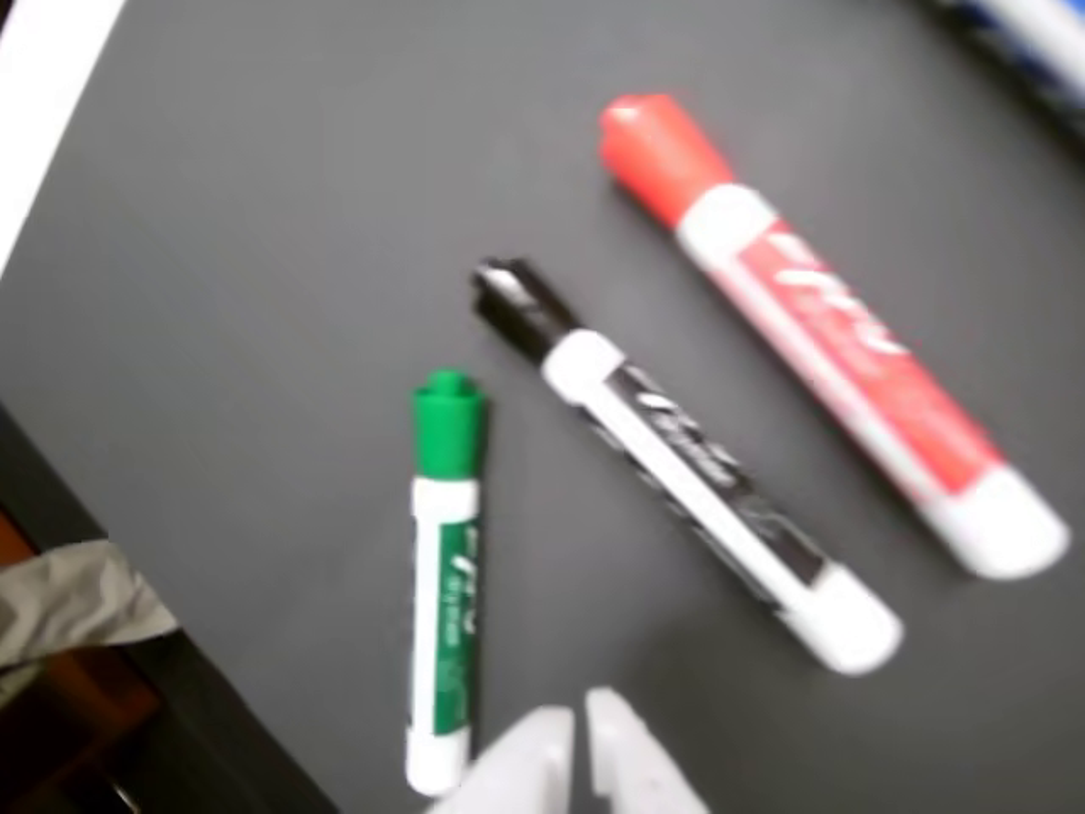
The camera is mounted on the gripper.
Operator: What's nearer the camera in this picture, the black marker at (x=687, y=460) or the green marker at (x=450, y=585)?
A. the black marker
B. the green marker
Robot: A. the black marker
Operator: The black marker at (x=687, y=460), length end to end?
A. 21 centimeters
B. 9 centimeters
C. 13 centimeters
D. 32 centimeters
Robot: C. 13 centimeters
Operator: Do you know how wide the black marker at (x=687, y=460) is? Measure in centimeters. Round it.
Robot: 2 centimeters
